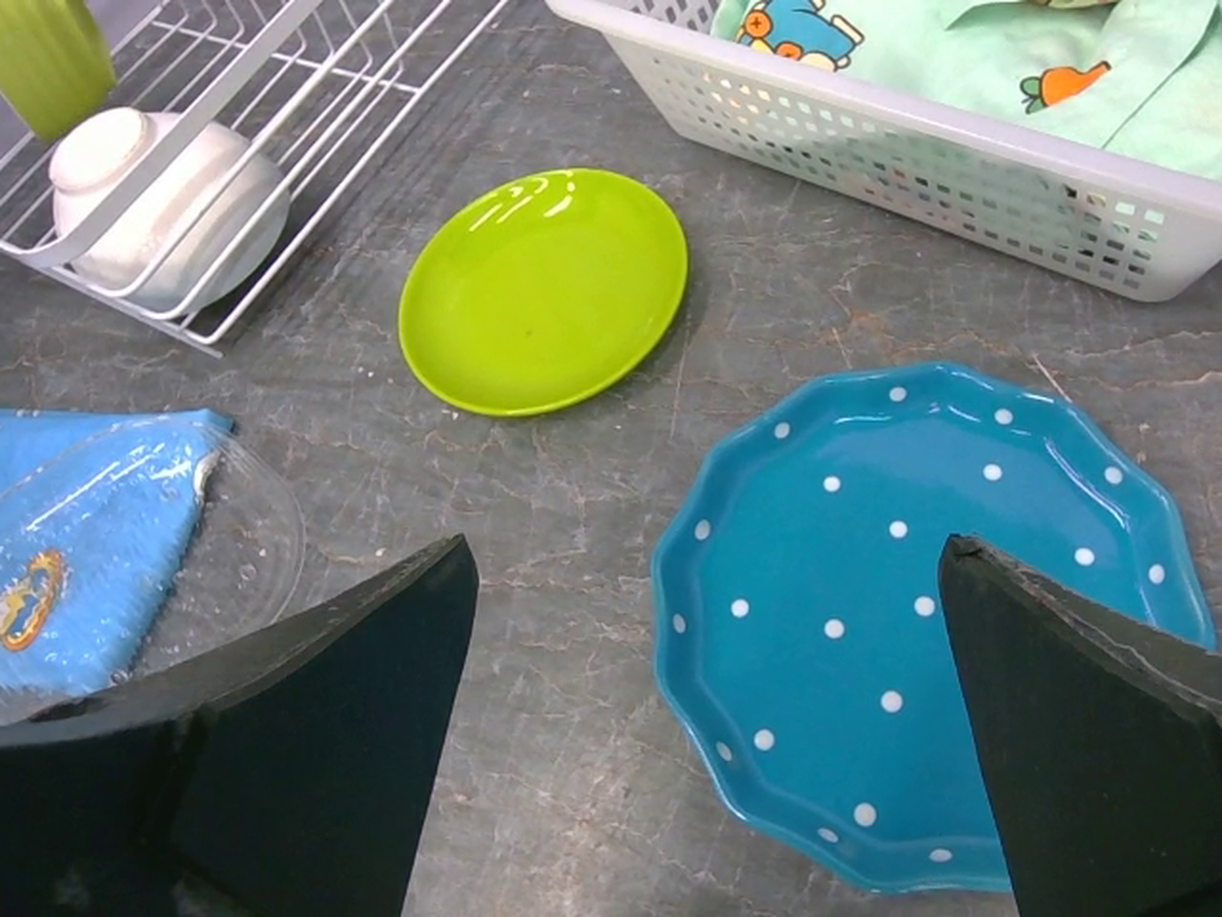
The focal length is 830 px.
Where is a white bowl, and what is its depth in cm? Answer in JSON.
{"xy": [113, 138], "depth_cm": 40.6}
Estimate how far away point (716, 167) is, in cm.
44.7
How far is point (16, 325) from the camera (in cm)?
50.1
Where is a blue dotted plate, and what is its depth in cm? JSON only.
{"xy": [917, 453], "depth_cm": 33.8}
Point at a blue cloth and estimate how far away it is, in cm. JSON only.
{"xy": [73, 545], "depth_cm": 39.4}
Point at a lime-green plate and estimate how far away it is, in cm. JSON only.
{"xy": [547, 277], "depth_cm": 42.6}
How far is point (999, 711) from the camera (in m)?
0.119
